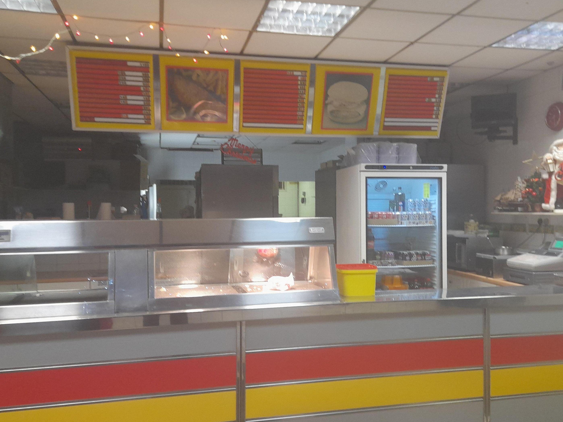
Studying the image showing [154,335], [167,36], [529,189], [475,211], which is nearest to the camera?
[154,335]

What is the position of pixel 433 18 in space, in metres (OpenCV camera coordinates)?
(1.07, -1.35, 3.50)

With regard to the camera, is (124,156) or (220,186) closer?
(220,186)

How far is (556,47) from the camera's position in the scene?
164 inches

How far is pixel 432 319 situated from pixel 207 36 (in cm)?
265

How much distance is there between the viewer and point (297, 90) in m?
4.50

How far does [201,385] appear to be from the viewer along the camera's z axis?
263cm

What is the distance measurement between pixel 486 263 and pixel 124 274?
141 inches

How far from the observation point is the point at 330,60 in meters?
4.52

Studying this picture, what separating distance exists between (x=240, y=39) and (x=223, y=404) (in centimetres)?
269

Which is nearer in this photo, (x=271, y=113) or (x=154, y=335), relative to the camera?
(x=154, y=335)

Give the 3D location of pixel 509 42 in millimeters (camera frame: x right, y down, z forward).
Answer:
(1868, -1384, 4045)

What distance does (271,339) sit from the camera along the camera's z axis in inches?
107

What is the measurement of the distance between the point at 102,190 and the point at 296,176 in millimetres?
3761

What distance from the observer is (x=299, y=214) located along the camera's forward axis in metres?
9.54

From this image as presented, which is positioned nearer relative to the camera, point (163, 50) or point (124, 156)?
point (163, 50)

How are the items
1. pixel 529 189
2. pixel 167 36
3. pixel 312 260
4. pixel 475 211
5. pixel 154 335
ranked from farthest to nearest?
pixel 475 211 → pixel 529 189 → pixel 167 36 → pixel 312 260 → pixel 154 335

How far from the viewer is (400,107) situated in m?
4.75

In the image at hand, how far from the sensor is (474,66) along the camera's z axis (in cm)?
473

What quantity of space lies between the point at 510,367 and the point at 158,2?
10.3 ft

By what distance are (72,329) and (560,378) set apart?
2.77 m

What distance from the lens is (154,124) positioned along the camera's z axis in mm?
4309

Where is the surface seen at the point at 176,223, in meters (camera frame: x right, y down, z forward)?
(-0.57, 0.07, 2.80)
